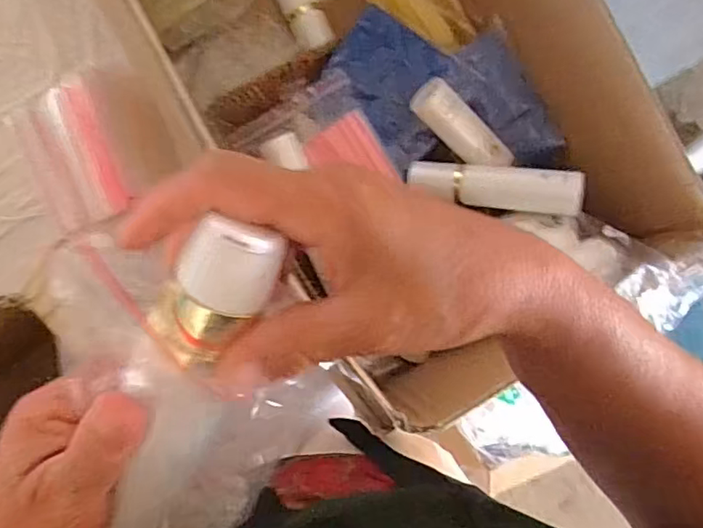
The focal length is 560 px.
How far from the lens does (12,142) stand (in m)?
0.61

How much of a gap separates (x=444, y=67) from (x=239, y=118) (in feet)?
0.72

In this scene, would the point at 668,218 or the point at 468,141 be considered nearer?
the point at 668,218

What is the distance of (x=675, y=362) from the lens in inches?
9.04

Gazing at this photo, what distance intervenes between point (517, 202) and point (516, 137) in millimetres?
106

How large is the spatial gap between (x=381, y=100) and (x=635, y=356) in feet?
1.42

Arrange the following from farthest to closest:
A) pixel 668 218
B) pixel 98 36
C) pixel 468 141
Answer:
1. pixel 98 36
2. pixel 468 141
3. pixel 668 218

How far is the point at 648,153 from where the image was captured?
1.687 ft

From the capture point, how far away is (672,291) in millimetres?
439

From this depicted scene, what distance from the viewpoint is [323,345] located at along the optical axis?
18.8 cm

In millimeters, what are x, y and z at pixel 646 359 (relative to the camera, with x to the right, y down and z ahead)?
(117, 38, 221)

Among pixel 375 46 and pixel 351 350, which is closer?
pixel 351 350

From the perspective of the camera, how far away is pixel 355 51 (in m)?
0.59

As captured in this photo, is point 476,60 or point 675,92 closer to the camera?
point 476,60

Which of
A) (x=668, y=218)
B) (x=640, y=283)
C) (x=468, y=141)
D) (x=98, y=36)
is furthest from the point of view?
(x=98, y=36)

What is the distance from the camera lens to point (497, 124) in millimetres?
616

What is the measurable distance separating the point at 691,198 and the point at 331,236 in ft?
1.41

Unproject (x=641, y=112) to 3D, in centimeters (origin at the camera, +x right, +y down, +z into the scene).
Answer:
(26.2, -13.7, 50.6)

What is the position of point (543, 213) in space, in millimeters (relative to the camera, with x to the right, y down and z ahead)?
(190, -50, 556)

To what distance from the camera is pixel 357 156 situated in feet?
1.93

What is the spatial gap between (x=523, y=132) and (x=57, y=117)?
500mm

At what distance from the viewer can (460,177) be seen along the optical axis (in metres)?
0.56

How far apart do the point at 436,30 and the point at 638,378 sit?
51.1 cm
